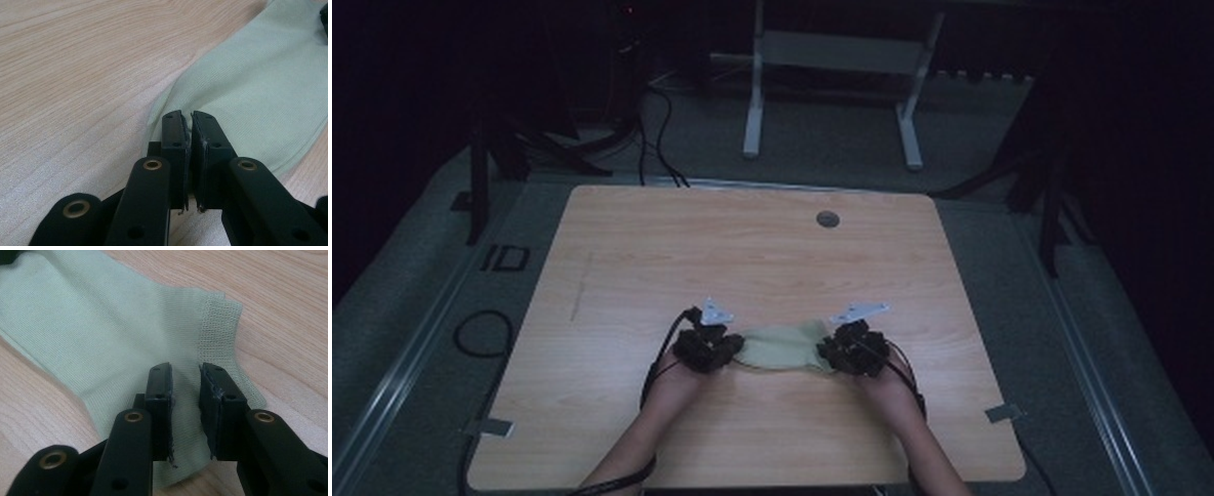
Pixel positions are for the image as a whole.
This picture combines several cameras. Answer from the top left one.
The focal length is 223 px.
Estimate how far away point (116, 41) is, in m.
0.143
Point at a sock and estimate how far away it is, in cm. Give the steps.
Position in the image: (266, 92)
Endpoints: (213, 49), (315, 138)
Size in pixels = sqrt((315 - 213)^2 + (138 - 49)^2) = 135 px
Actual size ≈ 7.3 cm
Distance from the camera = focal length * actual size / size in pixels = 223 * 7.3 / 135 = 12.1 cm
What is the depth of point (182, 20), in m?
0.159
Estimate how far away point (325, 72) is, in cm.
13.8
